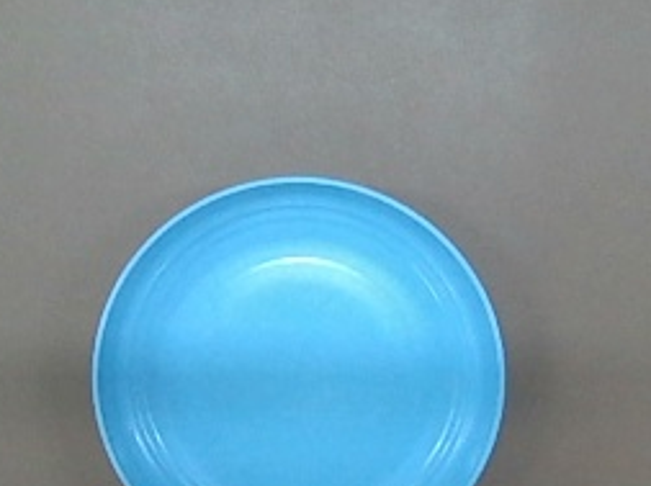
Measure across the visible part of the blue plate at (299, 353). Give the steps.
Physical size ≈ 19.6 cm
Opposite edges: (93, 378), (503, 378)
Size in the image = 503 - 93 = 410 px
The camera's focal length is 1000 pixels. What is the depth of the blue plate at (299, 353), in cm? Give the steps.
Distance = focal length · physical size / size in the image = 1000 · 19.6 / 410 = 47.8 cm
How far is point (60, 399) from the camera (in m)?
0.502
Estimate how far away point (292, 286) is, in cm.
49.0
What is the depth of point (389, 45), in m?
0.472
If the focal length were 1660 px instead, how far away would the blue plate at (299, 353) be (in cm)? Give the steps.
Distance = focal length · physical size / size in the image = 1660 · 19.6 / 410 = 79.4 cm
